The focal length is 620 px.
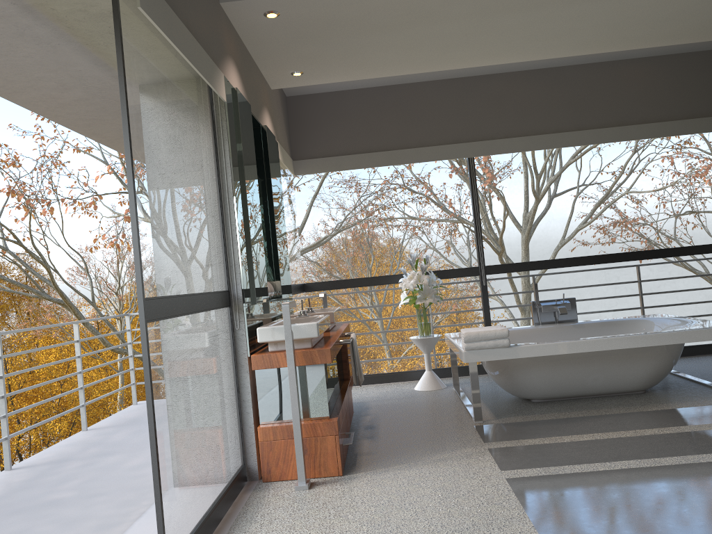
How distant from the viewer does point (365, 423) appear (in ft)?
15.0

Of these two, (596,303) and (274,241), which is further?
(596,303)

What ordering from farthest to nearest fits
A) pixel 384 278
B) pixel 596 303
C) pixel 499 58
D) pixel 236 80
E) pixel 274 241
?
1. pixel 596 303
2. pixel 384 278
3. pixel 499 58
4. pixel 274 241
5. pixel 236 80

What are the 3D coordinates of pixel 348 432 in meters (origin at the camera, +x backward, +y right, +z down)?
(-3.83, -0.05, 1.07)

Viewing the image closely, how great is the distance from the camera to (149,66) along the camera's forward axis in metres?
5.41

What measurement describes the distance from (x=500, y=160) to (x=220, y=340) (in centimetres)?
491

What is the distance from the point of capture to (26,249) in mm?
12872

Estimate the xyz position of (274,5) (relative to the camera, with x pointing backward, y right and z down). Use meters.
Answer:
(-3.77, -0.50, -1.56)

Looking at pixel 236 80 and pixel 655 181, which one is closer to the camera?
pixel 236 80

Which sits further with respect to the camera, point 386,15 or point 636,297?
point 636,297

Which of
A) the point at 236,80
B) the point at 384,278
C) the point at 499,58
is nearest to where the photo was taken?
the point at 236,80

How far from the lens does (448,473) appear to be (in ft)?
10.8

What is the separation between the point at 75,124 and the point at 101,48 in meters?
1.39

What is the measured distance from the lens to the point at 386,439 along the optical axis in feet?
13.4

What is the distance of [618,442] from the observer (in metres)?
3.53

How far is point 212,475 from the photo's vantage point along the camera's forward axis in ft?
14.1

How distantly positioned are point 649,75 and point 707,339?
311cm

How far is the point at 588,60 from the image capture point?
6.07 meters

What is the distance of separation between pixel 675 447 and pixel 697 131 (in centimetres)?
393

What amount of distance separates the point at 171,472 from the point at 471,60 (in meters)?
4.01

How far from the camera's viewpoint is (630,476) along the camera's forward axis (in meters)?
2.98

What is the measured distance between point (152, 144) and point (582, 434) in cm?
396

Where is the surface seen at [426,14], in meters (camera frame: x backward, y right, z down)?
(-4.11, 0.47, -1.64)
